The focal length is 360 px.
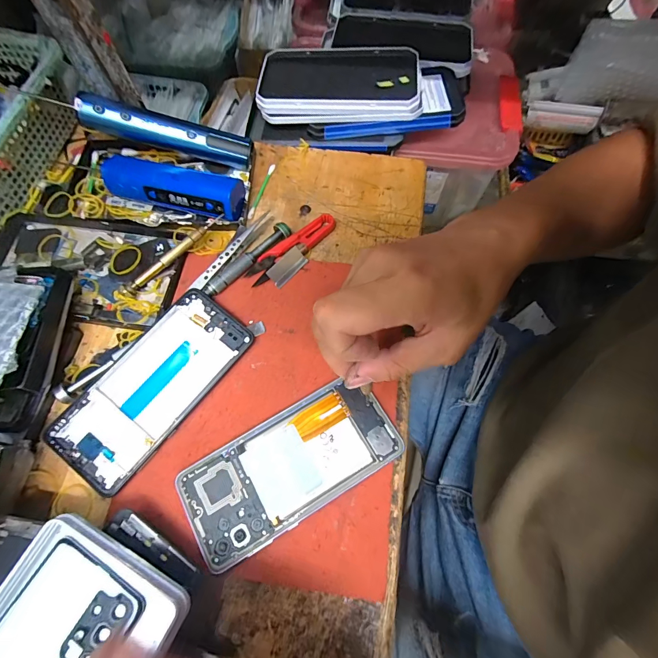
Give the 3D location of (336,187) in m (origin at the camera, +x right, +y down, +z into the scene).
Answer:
(0.007, -0.146, 0.369)

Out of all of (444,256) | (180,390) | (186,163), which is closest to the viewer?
(444,256)

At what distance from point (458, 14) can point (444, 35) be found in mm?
41

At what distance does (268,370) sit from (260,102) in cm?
29.2

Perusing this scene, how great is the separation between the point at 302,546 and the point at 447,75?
502 millimetres

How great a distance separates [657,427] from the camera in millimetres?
241

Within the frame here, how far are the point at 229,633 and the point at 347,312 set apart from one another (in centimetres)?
23.0

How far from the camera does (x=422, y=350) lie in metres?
0.212

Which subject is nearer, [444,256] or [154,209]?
[444,256]

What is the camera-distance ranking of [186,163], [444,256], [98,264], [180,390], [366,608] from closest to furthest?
[444,256], [366,608], [180,390], [98,264], [186,163]

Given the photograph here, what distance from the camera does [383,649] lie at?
232mm

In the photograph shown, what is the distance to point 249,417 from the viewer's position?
283 mm

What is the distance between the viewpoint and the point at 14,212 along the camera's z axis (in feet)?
1.091

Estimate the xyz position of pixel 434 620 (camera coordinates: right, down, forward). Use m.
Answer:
(0.114, 0.315, 0.385)

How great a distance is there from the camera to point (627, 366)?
0.842ft

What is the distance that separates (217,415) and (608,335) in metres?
0.318

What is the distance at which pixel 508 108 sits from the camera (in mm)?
437

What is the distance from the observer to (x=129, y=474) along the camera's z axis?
26.1 centimetres

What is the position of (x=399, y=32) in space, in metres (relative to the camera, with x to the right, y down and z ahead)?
(0.092, -0.387, 0.465)

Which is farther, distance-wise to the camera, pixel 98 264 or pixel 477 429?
pixel 477 429

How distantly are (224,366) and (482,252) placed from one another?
20.8cm

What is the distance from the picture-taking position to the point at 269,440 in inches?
10.50

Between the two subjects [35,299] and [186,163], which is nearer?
[35,299]
